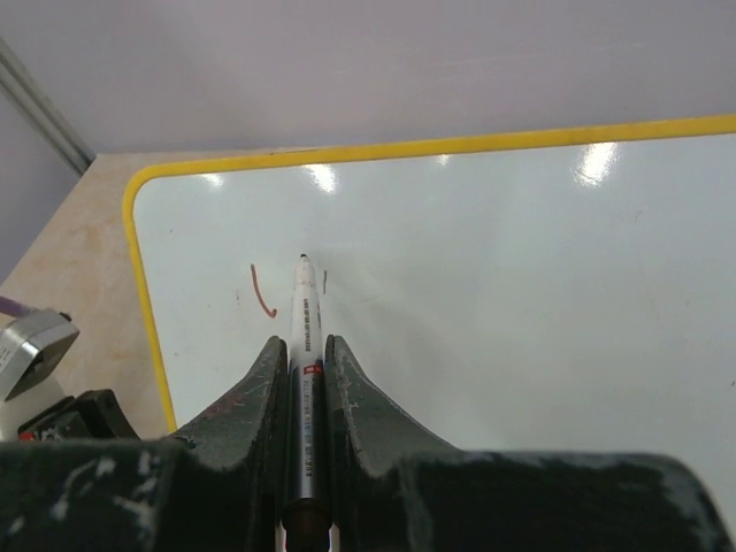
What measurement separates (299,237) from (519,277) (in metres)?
0.09

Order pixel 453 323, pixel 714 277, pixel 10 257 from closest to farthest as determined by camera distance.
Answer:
pixel 714 277 → pixel 453 323 → pixel 10 257

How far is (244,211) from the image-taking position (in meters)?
0.22

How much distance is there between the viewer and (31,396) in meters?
0.27

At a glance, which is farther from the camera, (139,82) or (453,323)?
(139,82)

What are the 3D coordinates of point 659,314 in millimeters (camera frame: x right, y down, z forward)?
(104, 14, 186)

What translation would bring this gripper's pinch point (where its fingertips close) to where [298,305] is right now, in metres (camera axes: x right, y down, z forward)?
(-0.005, -0.012, 0.006)

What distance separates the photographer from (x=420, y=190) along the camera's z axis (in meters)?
0.20

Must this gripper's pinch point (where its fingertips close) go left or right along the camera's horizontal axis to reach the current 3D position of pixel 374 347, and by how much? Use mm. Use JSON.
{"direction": "right", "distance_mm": 20}

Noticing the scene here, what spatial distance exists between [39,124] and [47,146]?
3.5cm

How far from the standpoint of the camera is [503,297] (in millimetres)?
201

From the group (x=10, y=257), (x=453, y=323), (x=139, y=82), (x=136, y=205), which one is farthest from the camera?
(x=10, y=257)

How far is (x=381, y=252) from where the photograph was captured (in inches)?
8.26

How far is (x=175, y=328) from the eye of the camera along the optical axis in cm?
25.1

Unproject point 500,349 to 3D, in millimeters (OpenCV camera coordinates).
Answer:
(54, 30, 208)

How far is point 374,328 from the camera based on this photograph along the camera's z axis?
0.726ft

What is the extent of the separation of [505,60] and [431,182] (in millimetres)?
356

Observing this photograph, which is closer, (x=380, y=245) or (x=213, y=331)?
(x=380, y=245)

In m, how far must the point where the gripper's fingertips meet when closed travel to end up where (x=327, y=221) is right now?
0.08

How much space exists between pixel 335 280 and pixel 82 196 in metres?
0.61

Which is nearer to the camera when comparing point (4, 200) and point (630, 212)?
point (630, 212)

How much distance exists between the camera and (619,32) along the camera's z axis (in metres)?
0.45

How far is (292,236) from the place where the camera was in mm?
219

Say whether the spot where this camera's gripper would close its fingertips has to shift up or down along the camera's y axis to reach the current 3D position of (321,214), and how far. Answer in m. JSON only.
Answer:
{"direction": "up", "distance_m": 0.048}

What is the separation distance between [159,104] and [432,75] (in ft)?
1.18

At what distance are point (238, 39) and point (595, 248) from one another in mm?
479

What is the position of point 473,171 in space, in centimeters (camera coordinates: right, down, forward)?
(3.9, -3.9, 19.0)
